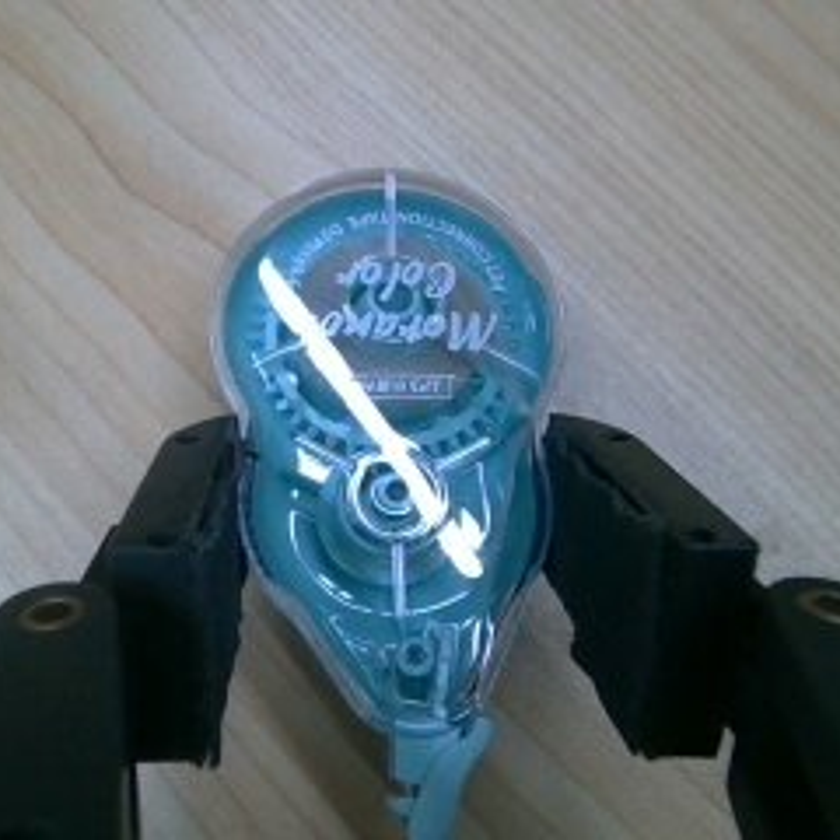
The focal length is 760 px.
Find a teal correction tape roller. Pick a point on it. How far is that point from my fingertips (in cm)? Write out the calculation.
Where the fingertips would meet: at (388, 463), depth ≈ 11.2 cm
Teal correction tape roller: at (383, 341), depth ≈ 9.4 cm
Ahead = object depth - fingertip depth = 9.4 - 11.2 = -1.8 cm
Right of the fingertips ≈ -0.2 cm
Down from the fingertips ≈ -1.6 cm
Total distance = √(ahead² + right² + down²) = √((-1.8)² + (-0.2)² + (-1.6)²) = 2.4 cm
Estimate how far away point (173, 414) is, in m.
0.127
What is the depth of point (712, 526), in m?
0.071
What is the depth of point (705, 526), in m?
0.071
